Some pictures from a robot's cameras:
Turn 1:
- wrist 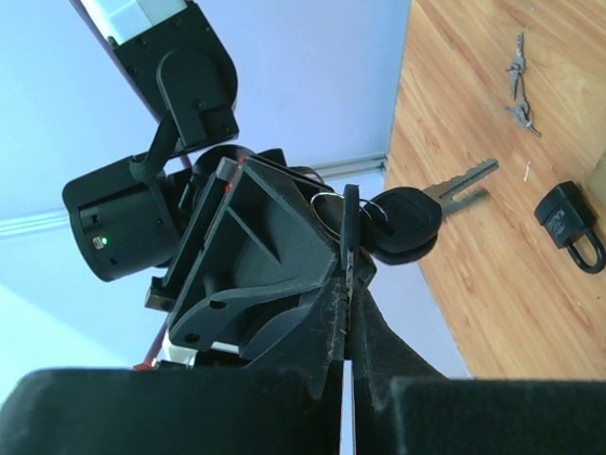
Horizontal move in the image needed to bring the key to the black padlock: right.
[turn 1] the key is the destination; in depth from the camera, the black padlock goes closer
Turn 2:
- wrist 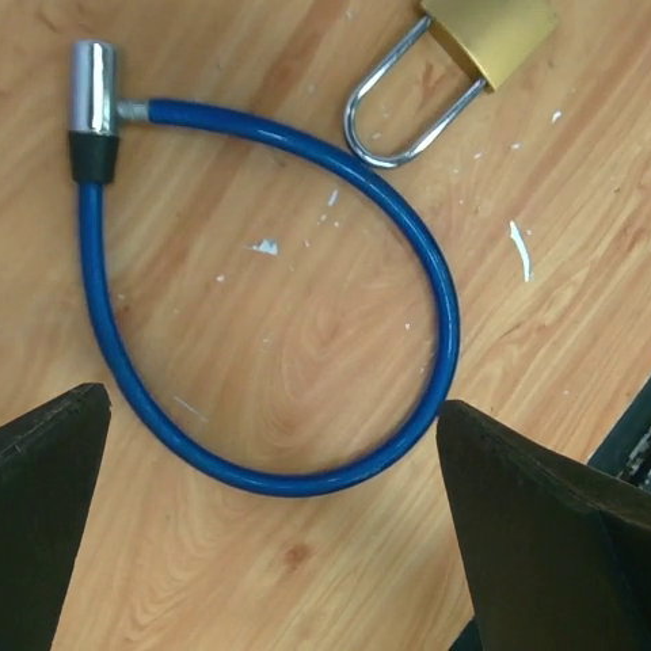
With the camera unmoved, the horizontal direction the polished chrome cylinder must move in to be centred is right.
